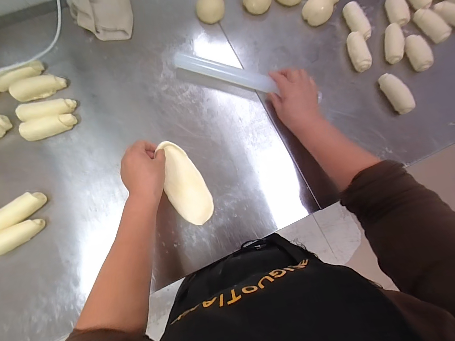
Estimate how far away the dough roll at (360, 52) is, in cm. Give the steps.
Opposite edges: (351, 32), (365, 70)
Real size ≈ 9.3 cm
Size in the image = √((365 − 351)² + (70 − 32)²) = 40 px
Focal length ≈ 220 px
Depth = focal length × real size / size in the image = 220 × 9.3 / 40 = 51.2 cm
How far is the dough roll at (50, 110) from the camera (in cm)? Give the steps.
Opposite edges: (16, 114), (77, 102)
Real size ≈ 12.6 cm
Size in the image = √((77 − 16)² + (114 − 102)²) = 62 px
Depth = focal length × real size / size in the image = 220 × 12.6 / 62 = 44.7 cm
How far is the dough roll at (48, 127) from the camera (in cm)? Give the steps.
Opposite edges: (19, 133), (77, 119)
Real size ≈ 11.9 cm
Size in the image = √((77 − 19)² + (133 − 119)²) = 60 px
Depth = focal length × real size / size in the image = 220 × 11.9 / 60 = 43.6 cm
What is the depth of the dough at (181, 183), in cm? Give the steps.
Opposite edges: (161, 142), (204, 223)
Real size ≈ 17.6 cm
Size in the image = √((204 − 161)² + (223 − 142)²) = 92 px
Depth = focal length × real size / size in the image = 220 × 17.6 / 92 = 42.1 cm
